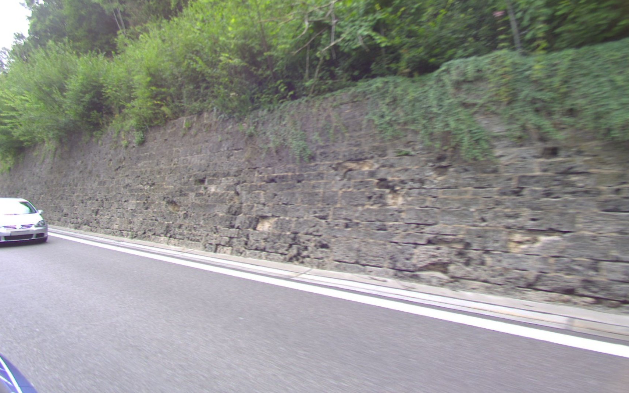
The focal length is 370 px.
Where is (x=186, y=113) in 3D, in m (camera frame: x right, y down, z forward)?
(-4.07, -2.55, 11.43)

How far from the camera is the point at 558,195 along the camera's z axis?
4.84m

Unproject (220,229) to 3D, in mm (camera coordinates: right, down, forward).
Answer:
(-2301, 771, 8870)

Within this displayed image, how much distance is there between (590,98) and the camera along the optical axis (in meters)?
4.79

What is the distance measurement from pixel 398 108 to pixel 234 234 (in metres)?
4.54

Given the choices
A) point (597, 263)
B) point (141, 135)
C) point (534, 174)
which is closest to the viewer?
point (597, 263)

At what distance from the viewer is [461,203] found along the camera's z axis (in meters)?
5.57

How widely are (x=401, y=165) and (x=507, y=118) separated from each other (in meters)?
1.69

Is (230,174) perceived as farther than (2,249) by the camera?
No

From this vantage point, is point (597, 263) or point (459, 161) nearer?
point (597, 263)

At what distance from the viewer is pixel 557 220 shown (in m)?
4.84

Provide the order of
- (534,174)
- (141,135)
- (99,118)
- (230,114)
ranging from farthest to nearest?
(99,118)
(141,135)
(230,114)
(534,174)

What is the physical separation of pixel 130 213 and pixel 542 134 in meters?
11.9

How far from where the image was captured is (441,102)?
6018mm

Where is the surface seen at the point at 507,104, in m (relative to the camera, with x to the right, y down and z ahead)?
(2.81, -1.31, 5.44)

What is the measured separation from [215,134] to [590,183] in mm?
8383

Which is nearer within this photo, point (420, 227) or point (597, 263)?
point (597, 263)

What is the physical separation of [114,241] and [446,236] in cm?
1048

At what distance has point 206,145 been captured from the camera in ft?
33.7

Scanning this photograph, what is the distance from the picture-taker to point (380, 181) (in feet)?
21.5

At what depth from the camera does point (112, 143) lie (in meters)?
14.7

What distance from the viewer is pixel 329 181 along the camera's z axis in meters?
7.18

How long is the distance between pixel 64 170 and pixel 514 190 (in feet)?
67.7
